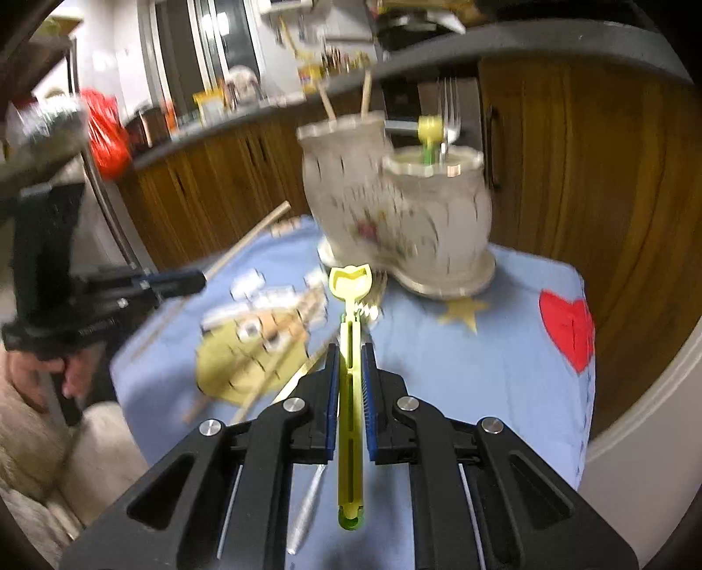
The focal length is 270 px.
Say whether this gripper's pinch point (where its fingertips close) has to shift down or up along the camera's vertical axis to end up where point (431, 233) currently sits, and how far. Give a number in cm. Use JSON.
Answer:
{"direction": "up", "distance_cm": 7.4}

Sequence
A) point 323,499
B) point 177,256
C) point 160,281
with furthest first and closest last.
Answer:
point 177,256 > point 160,281 > point 323,499

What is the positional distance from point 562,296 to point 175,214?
60.27 inches

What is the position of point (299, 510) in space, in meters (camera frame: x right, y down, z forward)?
(-0.028, 0.128, 0.114)

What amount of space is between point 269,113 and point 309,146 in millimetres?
1187

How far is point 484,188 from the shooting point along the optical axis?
173 mm

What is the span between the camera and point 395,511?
0.107 m

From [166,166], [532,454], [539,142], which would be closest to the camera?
[532,454]

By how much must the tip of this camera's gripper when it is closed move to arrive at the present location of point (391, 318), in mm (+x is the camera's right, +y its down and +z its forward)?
(35, -10, 95)

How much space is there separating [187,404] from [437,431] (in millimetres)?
209

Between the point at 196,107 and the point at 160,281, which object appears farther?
the point at 196,107

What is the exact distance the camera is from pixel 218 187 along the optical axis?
3.901 ft

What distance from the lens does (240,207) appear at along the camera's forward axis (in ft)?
4.226

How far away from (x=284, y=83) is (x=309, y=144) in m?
1.692

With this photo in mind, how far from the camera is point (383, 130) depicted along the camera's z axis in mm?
202

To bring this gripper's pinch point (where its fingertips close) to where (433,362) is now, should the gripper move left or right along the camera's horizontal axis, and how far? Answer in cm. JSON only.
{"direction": "right", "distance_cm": 6.0}

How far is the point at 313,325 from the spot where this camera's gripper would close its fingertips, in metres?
0.112

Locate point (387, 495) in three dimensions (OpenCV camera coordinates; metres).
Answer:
(0.021, 0.115, 0.115)

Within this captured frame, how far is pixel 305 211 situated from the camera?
1.434m

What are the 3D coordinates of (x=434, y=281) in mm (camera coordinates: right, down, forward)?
(69, -5, 211)

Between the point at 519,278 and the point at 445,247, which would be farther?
the point at 519,278

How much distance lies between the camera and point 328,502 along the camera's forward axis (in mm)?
117

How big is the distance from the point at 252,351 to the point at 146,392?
128 millimetres

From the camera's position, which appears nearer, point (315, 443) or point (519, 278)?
point (315, 443)

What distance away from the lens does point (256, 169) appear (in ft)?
3.967

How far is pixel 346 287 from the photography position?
0.158 metres

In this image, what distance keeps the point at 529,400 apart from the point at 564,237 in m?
0.291
